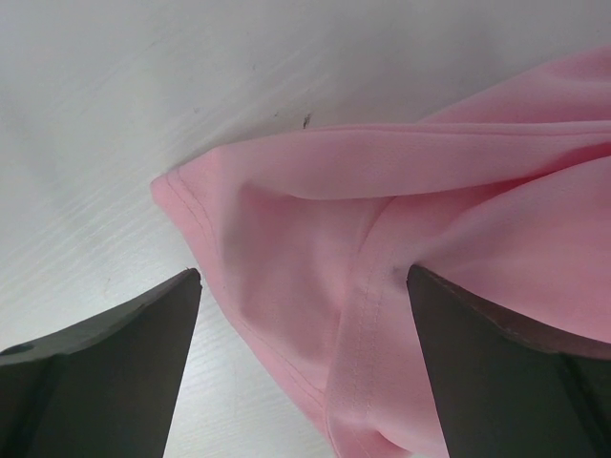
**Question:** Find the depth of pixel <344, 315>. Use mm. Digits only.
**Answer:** 156

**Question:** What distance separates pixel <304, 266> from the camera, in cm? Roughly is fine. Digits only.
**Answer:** 16

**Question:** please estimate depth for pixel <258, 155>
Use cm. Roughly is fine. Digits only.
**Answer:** 15

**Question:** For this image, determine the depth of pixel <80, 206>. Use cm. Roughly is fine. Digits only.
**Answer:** 19

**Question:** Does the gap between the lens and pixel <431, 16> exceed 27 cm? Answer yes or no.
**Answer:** No

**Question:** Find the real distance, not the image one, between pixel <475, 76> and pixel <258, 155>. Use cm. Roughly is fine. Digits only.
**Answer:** 9

